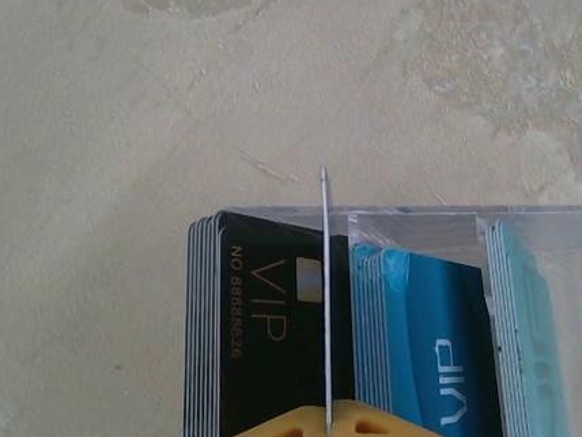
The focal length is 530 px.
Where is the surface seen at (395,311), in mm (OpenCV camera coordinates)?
(25, 22, 123)

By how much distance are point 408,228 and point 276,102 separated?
0.093 meters

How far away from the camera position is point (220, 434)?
0.104 metres

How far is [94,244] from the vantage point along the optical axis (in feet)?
0.671

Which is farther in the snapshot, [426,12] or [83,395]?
[426,12]

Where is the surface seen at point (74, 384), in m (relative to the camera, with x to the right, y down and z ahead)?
(-0.077, 0.059, 0.191)

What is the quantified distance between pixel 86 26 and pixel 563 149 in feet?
0.660

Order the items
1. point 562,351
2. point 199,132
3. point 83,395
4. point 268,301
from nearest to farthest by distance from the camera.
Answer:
point 268,301 → point 562,351 → point 83,395 → point 199,132

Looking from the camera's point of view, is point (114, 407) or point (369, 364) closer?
point (369, 364)

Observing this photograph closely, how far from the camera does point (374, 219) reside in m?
0.137

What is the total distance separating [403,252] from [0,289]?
160mm

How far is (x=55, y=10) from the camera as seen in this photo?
239 mm

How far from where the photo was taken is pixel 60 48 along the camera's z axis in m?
0.233

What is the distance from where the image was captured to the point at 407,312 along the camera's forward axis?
0.123 m

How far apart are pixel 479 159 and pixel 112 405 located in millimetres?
157

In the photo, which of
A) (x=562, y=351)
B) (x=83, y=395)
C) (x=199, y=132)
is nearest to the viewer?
(x=562, y=351)

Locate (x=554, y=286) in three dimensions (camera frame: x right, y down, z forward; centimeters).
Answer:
(8.9, 2.3, 17.3)

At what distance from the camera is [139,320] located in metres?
0.194

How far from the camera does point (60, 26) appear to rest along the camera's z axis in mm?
236

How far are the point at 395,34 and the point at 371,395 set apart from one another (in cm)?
14.8

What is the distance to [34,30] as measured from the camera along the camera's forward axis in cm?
23.7

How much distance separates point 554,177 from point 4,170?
0.213 m

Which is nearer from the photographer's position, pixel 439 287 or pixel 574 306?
pixel 439 287
